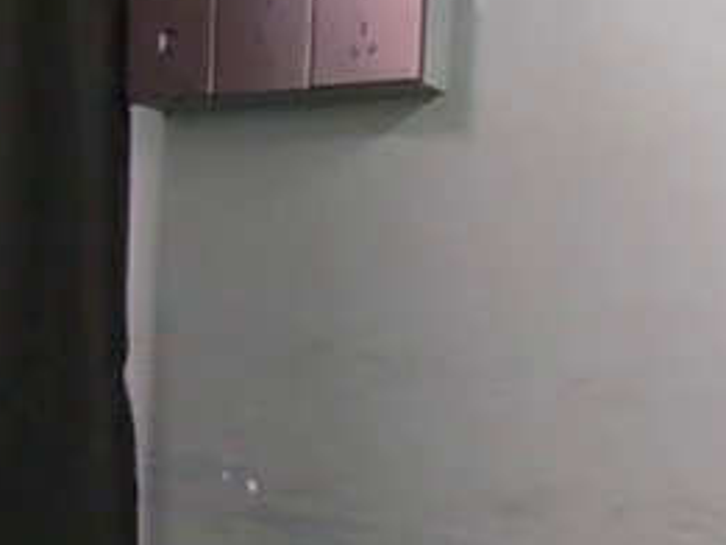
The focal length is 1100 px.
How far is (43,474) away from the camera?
860 millimetres

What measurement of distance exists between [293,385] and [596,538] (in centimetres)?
26.2

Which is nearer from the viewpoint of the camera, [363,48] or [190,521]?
[363,48]

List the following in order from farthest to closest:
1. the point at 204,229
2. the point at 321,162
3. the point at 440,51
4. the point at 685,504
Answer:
1. the point at 204,229
2. the point at 321,162
3. the point at 440,51
4. the point at 685,504

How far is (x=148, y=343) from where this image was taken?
0.91 metres

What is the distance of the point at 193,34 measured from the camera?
851 millimetres

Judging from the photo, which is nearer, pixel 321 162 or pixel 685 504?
pixel 685 504

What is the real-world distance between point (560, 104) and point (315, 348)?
0.828ft

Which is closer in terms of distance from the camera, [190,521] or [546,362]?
[546,362]

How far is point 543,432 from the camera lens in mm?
722

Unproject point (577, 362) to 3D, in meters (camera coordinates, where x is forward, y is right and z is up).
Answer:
(0.712, 0.141, -0.060)

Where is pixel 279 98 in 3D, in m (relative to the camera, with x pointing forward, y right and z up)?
(0.829, -0.060, 0.124)

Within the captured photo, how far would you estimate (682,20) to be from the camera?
0.69m

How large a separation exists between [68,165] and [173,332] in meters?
0.15

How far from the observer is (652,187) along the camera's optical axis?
27.27 inches

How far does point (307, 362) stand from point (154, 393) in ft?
0.51

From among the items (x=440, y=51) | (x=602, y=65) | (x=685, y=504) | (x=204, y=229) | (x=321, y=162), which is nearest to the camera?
(x=685, y=504)

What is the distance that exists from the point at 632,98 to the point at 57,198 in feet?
1.45

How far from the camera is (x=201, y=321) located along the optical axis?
34.82 inches

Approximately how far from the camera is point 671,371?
0.68 meters

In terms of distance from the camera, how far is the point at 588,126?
0.72 m

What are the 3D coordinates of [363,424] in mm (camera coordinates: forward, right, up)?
(798, 1, -112)

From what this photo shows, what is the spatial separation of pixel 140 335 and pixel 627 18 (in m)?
0.45
